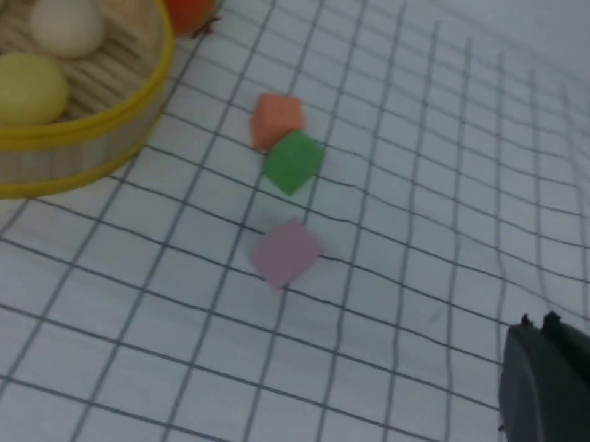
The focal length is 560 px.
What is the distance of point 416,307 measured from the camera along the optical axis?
447 millimetres

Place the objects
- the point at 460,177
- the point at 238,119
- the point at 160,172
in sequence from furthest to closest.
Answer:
the point at 460,177 → the point at 238,119 → the point at 160,172

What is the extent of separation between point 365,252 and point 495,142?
23.7 cm

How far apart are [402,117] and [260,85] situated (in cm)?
15.0

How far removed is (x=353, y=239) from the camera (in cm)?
46.4

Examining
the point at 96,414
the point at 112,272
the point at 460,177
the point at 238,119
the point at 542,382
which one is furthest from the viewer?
the point at 460,177

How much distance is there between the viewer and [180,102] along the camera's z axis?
1.610 ft

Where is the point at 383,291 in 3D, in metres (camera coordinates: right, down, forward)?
(0.071, 0.057, 0.444)

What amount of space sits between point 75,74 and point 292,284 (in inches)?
8.82

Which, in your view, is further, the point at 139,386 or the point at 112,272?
the point at 112,272

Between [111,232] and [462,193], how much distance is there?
1.069ft

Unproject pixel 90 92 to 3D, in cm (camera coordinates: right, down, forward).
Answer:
(-14.8, -9.3, 41.5)

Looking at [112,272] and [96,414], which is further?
[112,272]

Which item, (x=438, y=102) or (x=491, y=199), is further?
(x=438, y=102)

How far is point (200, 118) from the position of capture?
0.487 m

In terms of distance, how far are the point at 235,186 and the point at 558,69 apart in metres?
0.504

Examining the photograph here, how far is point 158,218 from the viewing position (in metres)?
0.419

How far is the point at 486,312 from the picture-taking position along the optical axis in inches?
18.34

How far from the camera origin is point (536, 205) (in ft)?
1.845

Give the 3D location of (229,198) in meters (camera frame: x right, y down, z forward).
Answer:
(-0.052, -0.018, 0.450)

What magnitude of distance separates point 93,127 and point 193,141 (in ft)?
0.377

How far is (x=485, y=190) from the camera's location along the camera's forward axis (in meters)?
0.552

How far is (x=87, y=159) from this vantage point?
0.390 m
